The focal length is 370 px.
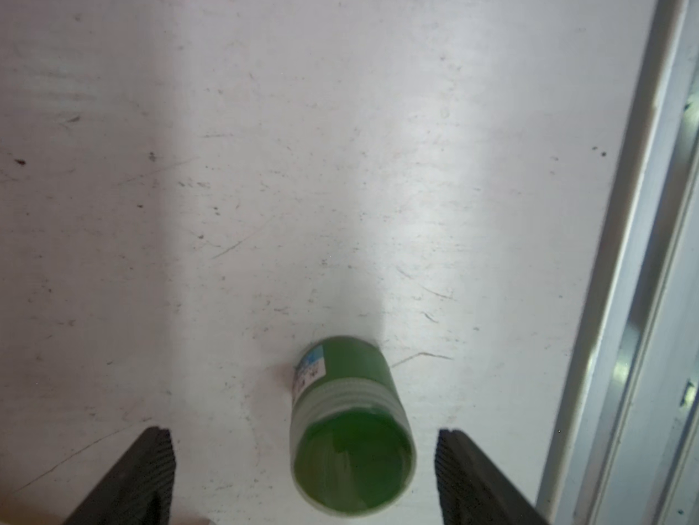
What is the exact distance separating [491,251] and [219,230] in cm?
8.5

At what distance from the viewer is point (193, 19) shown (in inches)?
3.51

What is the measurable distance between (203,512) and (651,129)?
0.628ft

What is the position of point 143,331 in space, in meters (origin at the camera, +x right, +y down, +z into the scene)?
(-0.066, 0.020, 0.112)

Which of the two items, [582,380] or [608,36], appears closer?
[608,36]

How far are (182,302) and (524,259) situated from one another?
4.31 inches

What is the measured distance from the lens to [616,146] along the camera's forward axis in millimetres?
118

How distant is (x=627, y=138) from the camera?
11.8 cm

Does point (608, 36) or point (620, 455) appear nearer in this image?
point (608, 36)

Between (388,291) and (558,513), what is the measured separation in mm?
118

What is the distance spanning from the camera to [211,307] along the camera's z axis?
0.372 feet

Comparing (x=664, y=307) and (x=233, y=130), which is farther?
(x=664, y=307)

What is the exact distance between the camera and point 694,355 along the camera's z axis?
147 millimetres

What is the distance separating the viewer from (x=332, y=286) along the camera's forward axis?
0.118 meters

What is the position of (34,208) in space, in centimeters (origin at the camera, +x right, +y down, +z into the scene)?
(-9.0, -1.4, 9.6)

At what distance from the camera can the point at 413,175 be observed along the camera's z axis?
111 mm

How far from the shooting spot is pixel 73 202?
0.098 m
